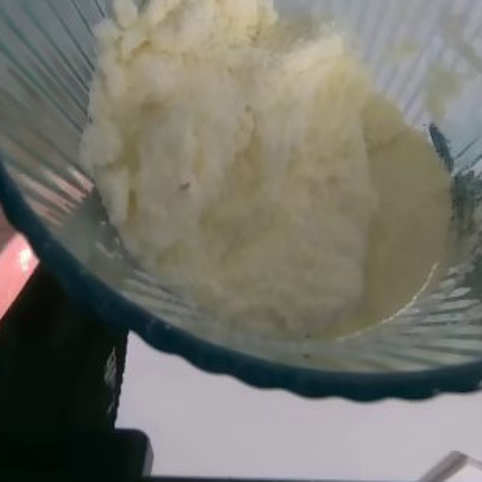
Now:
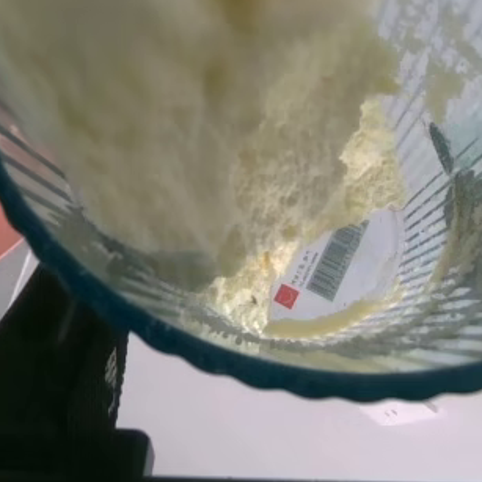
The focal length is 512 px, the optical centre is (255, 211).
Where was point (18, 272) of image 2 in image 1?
hidden
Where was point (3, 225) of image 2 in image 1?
hidden
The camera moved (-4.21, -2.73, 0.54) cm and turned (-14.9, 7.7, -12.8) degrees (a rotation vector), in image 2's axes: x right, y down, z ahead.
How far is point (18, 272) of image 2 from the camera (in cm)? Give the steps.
In image 1: hidden, so can't triangulate
Depth: about 74.8 cm
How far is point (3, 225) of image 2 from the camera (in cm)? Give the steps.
In image 1: hidden, so can't triangulate
Depth: about 29.0 cm
